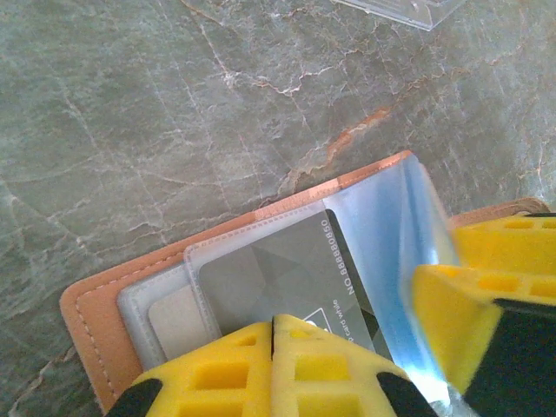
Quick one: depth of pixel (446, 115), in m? 0.204
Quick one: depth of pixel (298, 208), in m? 0.116
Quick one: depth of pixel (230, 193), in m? 0.111
